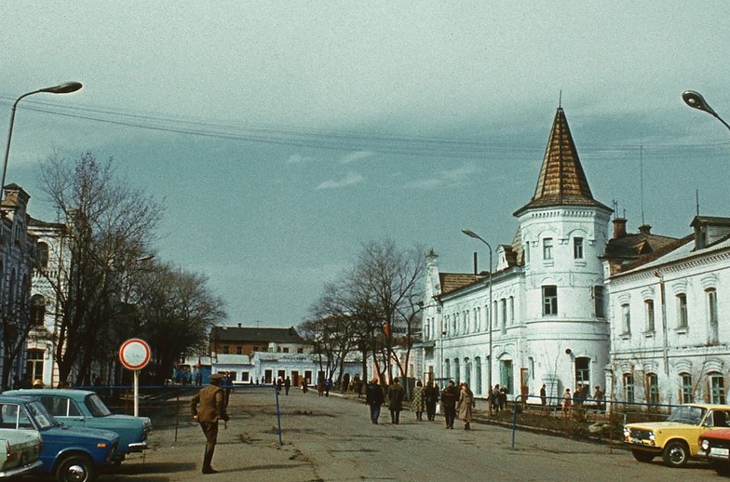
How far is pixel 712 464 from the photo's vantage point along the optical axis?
22349 mm

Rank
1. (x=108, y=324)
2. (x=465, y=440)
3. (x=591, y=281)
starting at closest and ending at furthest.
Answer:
1. (x=465, y=440)
2. (x=108, y=324)
3. (x=591, y=281)

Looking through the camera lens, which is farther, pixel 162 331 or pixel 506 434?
pixel 162 331

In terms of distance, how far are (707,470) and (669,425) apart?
1.28 metres

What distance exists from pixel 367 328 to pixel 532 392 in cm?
1719

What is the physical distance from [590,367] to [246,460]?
128 feet

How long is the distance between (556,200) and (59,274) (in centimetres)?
3259

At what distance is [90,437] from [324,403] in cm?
4420

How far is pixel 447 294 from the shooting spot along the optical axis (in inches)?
3093

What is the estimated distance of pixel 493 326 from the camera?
65268 millimetres

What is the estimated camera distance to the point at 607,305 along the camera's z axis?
180 feet

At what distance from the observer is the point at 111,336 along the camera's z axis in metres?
51.9

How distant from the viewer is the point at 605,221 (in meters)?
56.6

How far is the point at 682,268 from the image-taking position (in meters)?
41.5

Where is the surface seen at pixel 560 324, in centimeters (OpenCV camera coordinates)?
(1177, 501, 5565)

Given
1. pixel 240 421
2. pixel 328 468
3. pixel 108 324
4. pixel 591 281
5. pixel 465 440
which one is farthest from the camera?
pixel 591 281

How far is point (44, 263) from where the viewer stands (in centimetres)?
4710

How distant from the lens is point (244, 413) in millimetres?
42309

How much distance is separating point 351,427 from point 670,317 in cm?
1790

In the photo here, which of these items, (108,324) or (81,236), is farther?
(108,324)

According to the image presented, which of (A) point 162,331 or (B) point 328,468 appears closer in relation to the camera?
(B) point 328,468

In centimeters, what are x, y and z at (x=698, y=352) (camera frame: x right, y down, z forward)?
(1426, 473, 3987)

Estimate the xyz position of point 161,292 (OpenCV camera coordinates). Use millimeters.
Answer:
(-13771, 3504, 59812)
